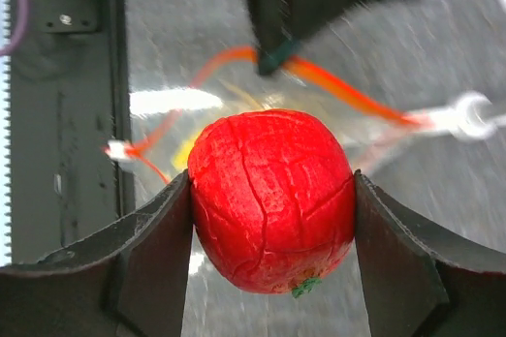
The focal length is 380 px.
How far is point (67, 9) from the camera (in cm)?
44.9
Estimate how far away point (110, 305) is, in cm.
7.1
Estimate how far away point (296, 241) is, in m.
0.12
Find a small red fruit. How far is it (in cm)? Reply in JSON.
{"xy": [269, 199], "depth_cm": 12.3}
